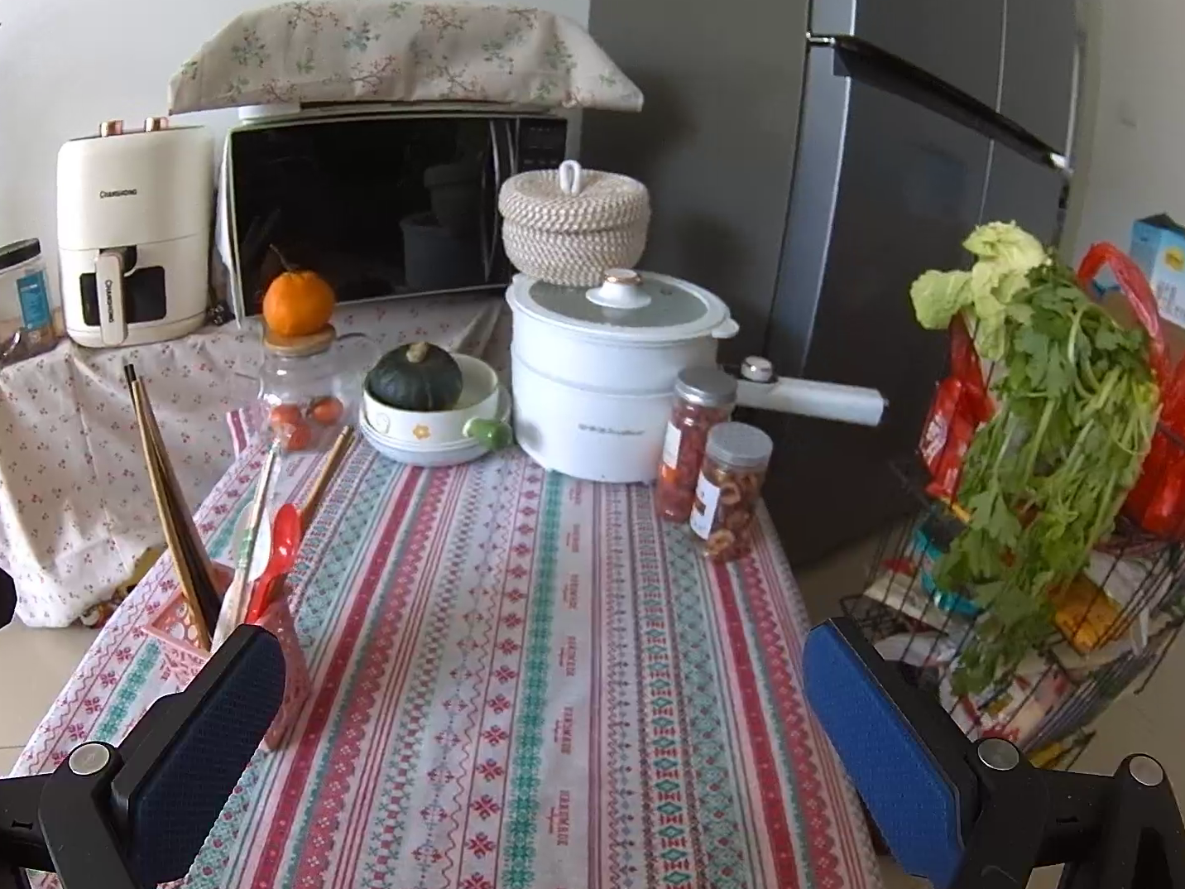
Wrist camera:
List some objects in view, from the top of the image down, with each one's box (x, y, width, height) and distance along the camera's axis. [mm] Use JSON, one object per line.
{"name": "black microwave oven", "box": [218, 103, 350, 217], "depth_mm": 729}
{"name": "white air fryer", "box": [57, 118, 156, 230], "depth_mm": 611}
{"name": "woven lidded basket", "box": [498, 161, 152, 125], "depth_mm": 601}
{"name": "green leafy vegetable", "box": [911, 224, 248, 470], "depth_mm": 275}
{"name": "white electric cooking pot", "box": [506, 270, 232, 213], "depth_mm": 574}
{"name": "orange fruit", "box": [262, 271, 74, 67], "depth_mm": 616}
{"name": "glass jar with lid", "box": [259, 325, 121, 127], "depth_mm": 680}
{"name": "dark green pumpkin", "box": [366, 341, 97, 71], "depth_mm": 640}
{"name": "white bowl", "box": [362, 353, 140, 95], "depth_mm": 669}
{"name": "glass jar with lid", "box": [655, 366, 82, 157], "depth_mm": 539}
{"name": "white bowl", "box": [359, 388, 152, 79], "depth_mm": 649}
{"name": "glass jar with lid", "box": [689, 422, 84, 139], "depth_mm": 501}
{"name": "red plastic spoon", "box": [246, 503, 56, 119], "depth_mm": 322}
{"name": "pink utensil basket", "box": [142, 563, 167, 187], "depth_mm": 315}

